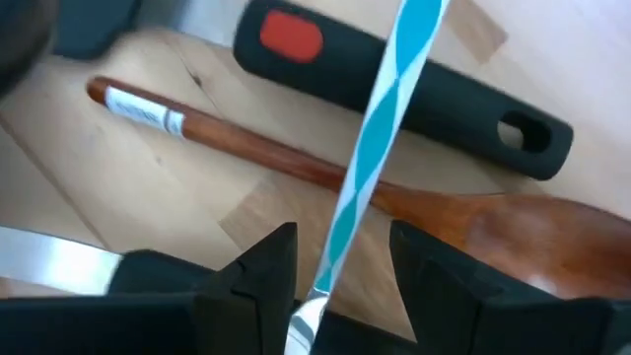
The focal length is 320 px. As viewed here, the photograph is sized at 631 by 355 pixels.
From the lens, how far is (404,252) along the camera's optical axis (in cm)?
9.1

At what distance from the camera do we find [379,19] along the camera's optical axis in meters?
0.127

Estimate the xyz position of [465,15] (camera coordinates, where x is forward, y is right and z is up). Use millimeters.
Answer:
(125, 59, 65)

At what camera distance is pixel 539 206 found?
10.7 cm

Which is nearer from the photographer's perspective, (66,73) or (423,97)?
(423,97)

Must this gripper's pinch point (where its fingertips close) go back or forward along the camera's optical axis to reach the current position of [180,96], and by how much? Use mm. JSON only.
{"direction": "forward", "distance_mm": 23}

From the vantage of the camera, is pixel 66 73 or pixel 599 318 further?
pixel 66 73

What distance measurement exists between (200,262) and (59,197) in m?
0.069

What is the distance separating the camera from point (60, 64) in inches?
5.42

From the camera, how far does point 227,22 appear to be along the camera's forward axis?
0.123 meters

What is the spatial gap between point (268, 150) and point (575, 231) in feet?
0.356

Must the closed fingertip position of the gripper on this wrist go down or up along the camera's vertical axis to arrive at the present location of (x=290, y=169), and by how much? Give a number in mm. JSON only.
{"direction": "up", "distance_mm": 24}

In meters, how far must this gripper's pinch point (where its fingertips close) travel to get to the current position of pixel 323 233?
0.019

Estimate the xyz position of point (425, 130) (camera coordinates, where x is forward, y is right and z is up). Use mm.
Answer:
(110, 37, 17)

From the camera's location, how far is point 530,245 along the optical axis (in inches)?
4.08

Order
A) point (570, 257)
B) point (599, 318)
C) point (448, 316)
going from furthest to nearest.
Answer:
point (570, 257)
point (448, 316)
point (599, 318)

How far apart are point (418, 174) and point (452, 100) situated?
3.1cm

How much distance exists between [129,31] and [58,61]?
3.6 centimetres

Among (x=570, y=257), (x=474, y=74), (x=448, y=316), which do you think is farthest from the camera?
(x=474, y=74)

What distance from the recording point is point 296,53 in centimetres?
10.3

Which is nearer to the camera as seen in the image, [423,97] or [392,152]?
[423,97]

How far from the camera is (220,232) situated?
13.0cm

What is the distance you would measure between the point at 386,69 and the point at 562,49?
8.1 cm

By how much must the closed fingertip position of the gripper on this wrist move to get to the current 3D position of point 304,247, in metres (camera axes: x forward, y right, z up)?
(0.018, -0.015, -0.007)

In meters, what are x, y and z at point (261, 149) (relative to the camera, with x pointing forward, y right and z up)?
(0.124, -0.022, 0.012)

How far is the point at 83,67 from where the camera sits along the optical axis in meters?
0.137

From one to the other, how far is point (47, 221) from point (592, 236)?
8.16 inches
